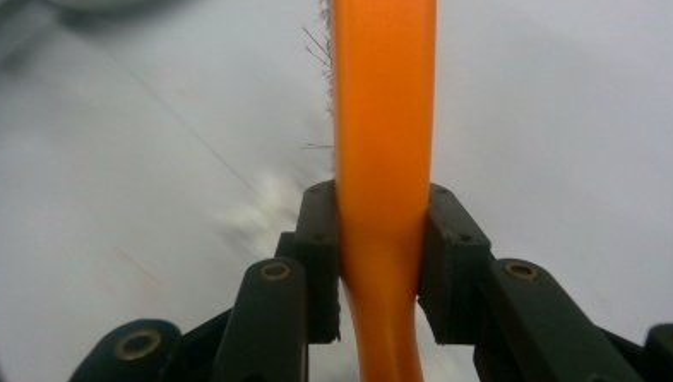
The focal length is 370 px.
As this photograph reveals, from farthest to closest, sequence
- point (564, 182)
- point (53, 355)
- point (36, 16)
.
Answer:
1. point (36, 16)
2. point (53, 355)
3. point (564, 182)

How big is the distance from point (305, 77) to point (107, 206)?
0.17 meters

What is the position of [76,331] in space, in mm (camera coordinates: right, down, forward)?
(-169, 91, 242)

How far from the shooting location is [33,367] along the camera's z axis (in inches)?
9.47

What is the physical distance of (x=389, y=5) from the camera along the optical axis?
76 mm

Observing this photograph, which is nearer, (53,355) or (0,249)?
(53,355)

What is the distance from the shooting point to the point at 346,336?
0.21 m

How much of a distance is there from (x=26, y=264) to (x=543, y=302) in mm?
326

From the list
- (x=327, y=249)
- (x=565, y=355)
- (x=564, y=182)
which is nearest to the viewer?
(x=565, y=355)

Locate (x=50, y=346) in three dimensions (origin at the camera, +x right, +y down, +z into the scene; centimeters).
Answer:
(-18.6, 10.1, 24.2)

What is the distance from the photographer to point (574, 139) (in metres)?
0.22

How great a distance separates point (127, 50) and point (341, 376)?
0.30 meters

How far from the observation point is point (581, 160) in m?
0.22

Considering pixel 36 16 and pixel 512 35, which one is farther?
pixel 36 16

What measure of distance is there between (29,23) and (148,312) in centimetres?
29.2

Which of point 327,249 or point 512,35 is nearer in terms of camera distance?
point 327,249

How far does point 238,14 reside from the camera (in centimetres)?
29.9

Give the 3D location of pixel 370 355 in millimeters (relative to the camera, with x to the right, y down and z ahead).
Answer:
(9, 41, 93)

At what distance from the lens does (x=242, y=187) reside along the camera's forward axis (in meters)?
0.25

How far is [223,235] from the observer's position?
24.4 centimetres

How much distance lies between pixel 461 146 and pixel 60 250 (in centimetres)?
28.3

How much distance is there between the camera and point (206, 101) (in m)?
0.28

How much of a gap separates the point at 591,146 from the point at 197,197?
0.25 meters
